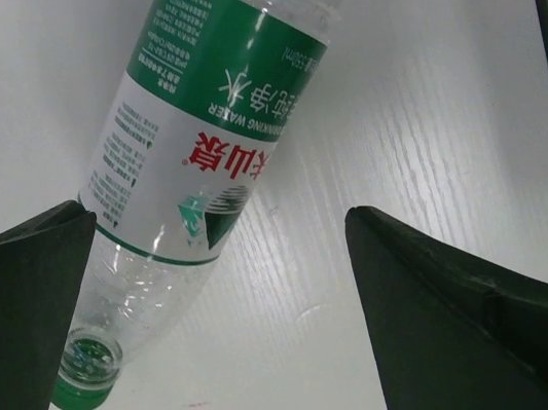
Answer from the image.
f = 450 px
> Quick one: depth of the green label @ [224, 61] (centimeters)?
13.6 centimeters from the camera.
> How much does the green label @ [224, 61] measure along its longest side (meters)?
Looks like 0.057 meters.
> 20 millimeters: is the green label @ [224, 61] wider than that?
Yep
